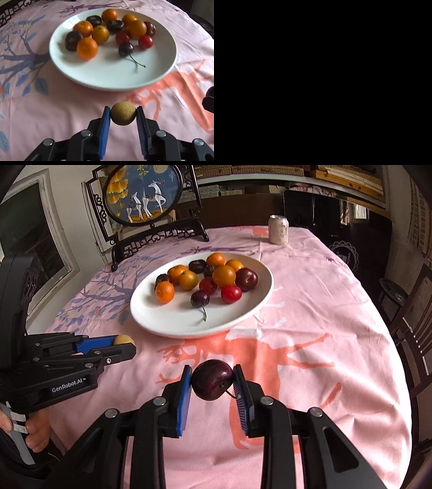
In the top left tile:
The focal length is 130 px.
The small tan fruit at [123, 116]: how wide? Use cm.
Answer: approximately 2.4 centimetres
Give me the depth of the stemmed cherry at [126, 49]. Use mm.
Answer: approximately 222 millimetres
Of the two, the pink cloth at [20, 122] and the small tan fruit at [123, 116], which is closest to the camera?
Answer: the small tan fruit
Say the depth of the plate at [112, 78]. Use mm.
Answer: approximately 206 millimetres
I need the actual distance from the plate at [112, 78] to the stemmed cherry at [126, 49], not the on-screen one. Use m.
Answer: approximately 0.058 metres
